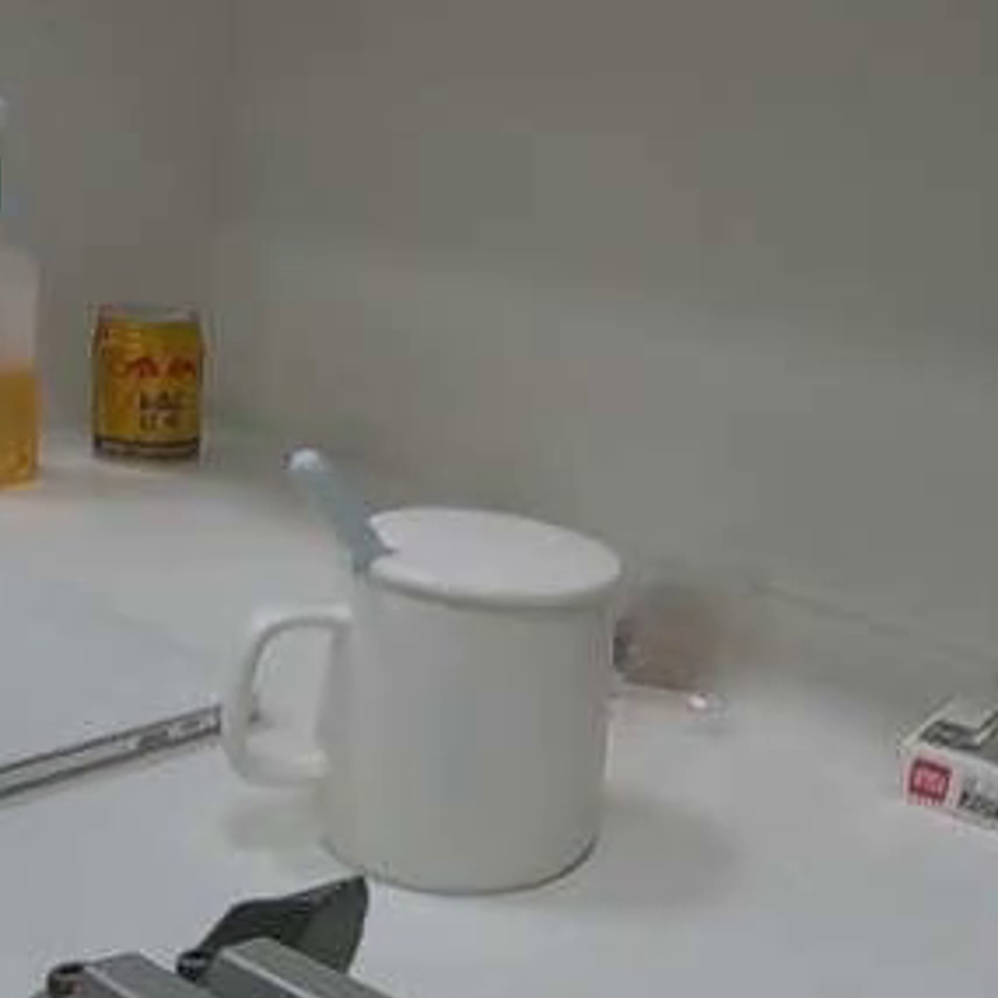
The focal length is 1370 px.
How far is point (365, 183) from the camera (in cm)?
86.4
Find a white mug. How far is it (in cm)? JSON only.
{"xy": [453, 772], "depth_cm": 39.6}
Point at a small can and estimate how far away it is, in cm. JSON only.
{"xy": [141, 351], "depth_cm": 79.9}
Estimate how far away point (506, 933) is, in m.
0.392
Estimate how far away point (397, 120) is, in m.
0.840
